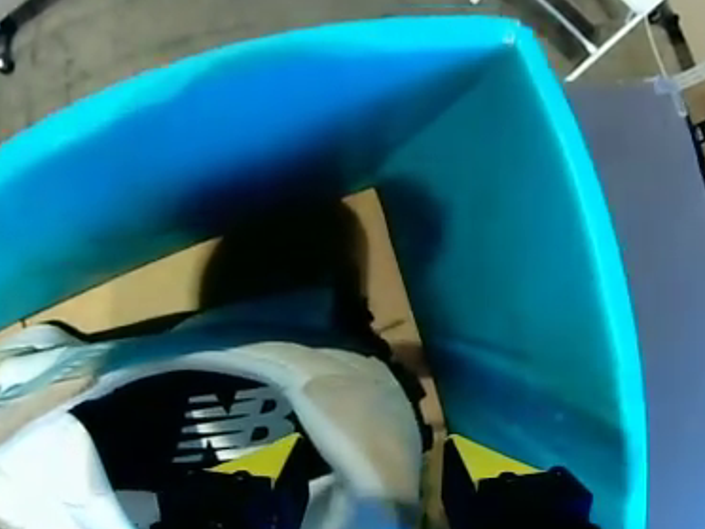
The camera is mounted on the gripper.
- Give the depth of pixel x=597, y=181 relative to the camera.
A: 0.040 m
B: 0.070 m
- B
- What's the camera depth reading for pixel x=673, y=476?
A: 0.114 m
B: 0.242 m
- B
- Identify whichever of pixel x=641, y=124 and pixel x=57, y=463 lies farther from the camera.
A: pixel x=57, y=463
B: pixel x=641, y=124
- B
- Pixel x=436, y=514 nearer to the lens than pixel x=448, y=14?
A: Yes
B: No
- A
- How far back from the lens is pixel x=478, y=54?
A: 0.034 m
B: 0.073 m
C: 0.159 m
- B
